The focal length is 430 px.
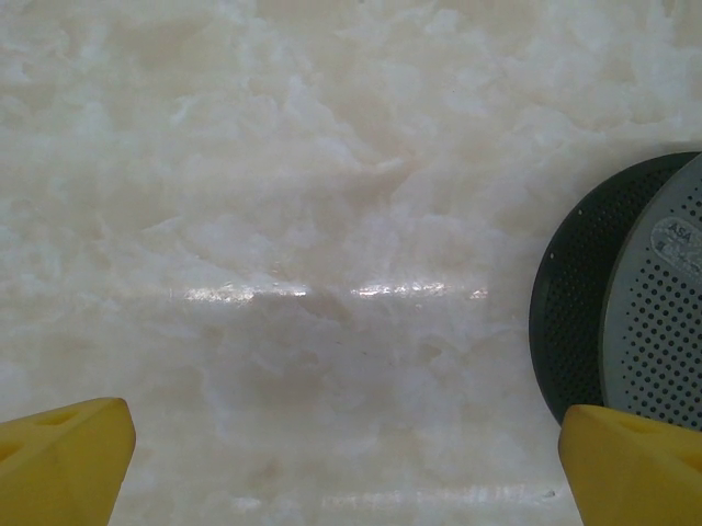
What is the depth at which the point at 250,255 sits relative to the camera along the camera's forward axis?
240 mm

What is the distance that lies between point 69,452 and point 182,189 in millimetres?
184

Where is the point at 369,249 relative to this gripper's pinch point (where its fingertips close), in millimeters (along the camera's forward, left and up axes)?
(148, -13, 44)

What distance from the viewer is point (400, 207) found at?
24.3cm

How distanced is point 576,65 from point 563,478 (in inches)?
9.41

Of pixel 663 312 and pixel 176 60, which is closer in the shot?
pixel 663 312

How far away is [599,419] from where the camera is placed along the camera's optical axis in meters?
0.08

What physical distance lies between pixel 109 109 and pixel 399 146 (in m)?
0.16

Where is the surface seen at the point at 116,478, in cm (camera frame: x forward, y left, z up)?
(9.0, 4.8, -4.5)

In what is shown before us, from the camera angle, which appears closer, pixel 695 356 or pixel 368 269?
pixel 695 356

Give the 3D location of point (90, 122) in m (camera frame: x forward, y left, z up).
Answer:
(0.235, 0.139, 0.080)

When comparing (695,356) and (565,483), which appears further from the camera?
(565,483)

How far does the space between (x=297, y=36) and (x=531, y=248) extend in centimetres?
17.8

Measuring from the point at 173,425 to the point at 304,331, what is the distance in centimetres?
9.0

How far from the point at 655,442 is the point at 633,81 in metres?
0.25

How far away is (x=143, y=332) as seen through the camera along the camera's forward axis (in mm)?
238

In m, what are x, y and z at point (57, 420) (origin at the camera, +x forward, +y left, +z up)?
(0.080, 0.054, -0.029)

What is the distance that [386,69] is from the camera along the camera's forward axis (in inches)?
9.49

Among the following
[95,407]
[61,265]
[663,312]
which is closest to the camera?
[95,407]

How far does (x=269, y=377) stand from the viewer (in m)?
0.24

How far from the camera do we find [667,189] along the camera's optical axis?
18.0 cm

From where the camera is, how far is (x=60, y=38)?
234 millimetres

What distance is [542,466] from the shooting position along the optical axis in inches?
9.75

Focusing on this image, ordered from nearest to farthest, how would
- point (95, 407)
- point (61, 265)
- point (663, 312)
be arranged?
point (95, 407) < point (663, 312) < point (61, 265)

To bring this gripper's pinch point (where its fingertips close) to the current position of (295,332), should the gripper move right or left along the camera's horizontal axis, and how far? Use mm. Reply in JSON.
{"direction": "left", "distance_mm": 28}

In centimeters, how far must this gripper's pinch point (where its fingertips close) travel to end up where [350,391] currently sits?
15.3

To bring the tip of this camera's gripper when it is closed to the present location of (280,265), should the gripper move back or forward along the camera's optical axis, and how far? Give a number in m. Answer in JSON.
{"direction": "forward", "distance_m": 0.146}
